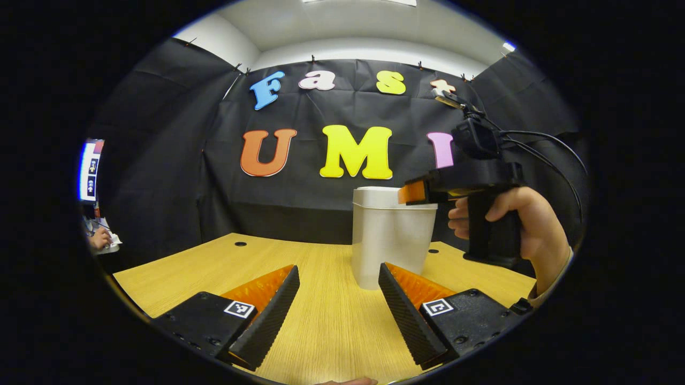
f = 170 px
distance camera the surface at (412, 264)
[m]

I'd estimate 0.345 metres.

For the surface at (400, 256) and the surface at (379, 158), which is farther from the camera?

The surface at (379, 158) is farther.

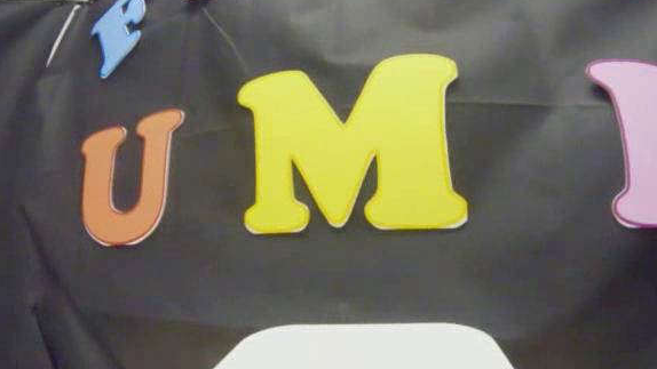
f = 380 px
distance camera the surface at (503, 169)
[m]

I'd estimate 0.471 metres.

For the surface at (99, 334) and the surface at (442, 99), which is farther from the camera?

The surface at (99, 334) is farther.

